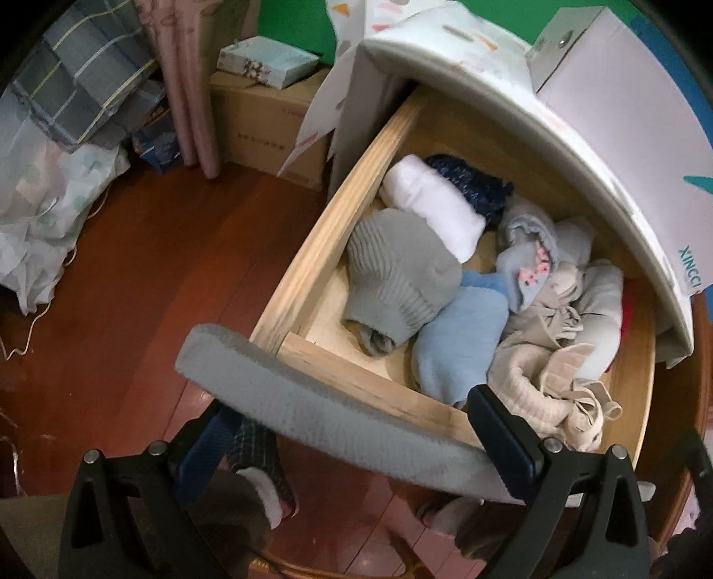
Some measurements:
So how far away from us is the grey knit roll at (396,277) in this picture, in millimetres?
The z-distance from the camera to the grey knit roll at (396,277) is 172mm.
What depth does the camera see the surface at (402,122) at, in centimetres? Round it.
The camera is separated from the surface at (402,122) by 18cm.
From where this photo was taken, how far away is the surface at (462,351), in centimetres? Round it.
The camera sees the surface at (462,351) at a depth of 17cm.
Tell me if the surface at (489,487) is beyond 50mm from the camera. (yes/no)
Yes
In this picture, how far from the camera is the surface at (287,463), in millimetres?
The estimated depth of the surface at (287,463) from the camera is 461mm.
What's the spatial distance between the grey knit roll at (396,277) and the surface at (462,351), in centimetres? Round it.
The surface at (462,351) lies at a distance from the grey knit roll at (396,277) of about 7cm.
